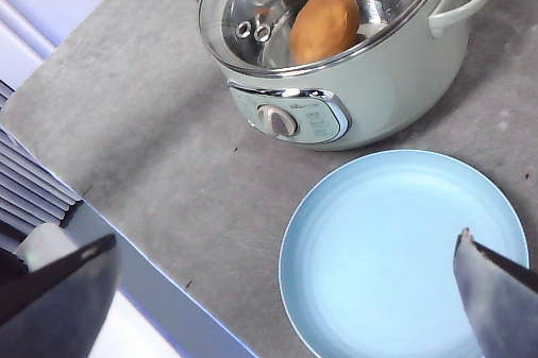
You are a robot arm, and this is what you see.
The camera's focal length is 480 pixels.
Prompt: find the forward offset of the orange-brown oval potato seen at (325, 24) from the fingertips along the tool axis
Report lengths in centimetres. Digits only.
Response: 34.7

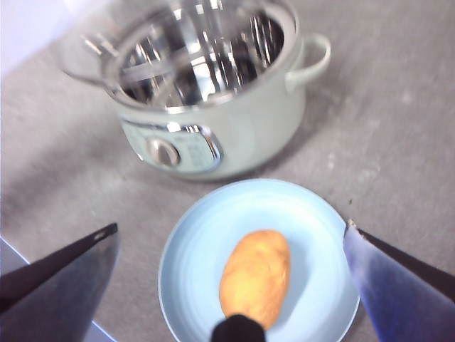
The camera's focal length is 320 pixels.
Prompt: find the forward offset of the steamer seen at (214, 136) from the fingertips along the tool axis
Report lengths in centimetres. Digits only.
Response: 21.1

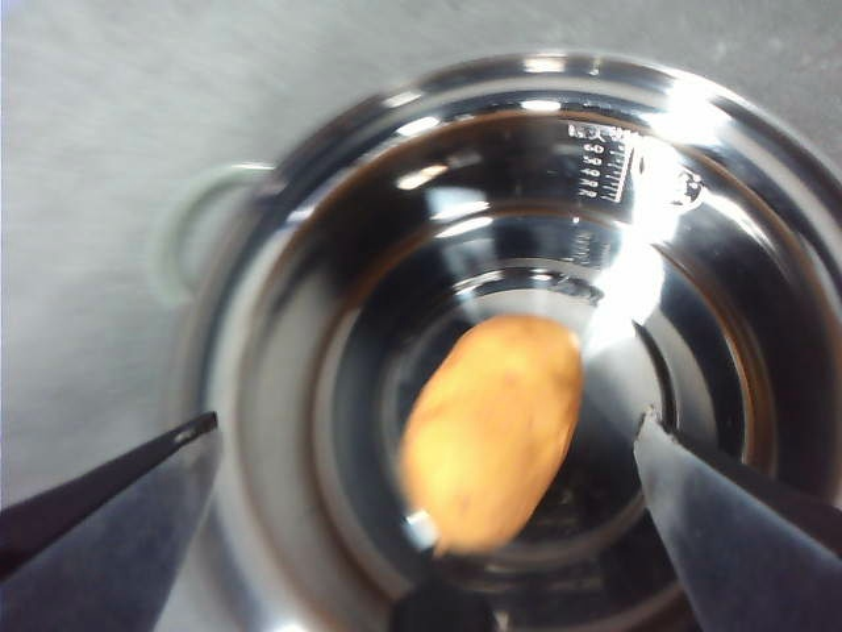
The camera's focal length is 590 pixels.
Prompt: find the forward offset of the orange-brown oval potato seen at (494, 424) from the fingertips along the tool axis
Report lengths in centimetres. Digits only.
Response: 6.3

